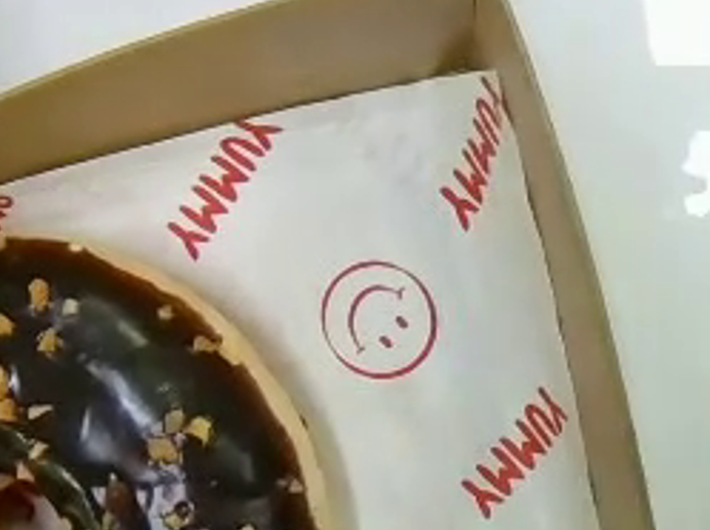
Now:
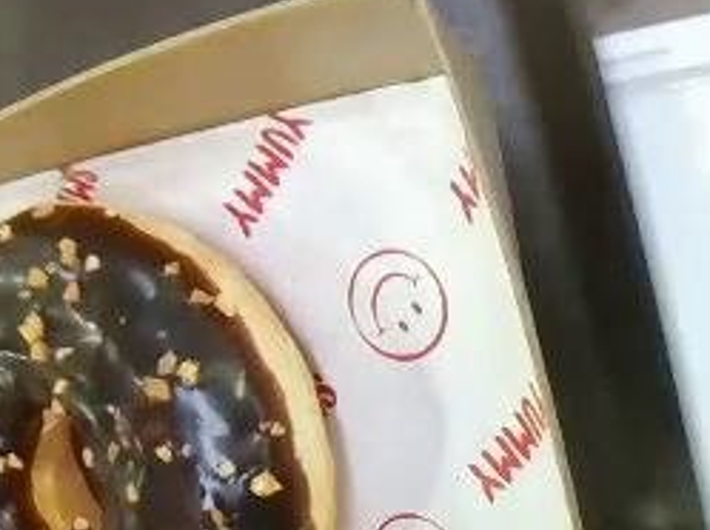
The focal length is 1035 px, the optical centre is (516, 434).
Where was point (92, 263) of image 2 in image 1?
moved
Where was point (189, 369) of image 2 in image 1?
moved
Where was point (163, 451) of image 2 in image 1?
moved
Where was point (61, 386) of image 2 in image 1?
moved
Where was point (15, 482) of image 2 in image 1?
moved
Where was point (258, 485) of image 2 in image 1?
moved
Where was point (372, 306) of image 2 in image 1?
moved
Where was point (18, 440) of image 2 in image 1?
moved
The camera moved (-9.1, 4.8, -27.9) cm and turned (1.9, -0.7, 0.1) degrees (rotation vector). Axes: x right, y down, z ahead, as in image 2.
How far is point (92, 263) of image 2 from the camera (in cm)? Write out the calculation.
Match in image 1: it moved, so can't triangulate
Estimated depth ≈ 14.7 cm
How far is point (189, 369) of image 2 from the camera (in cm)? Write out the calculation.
Match in image 1: it moved, so can't triangulate
Estimated depth ≈ 14.4 cm
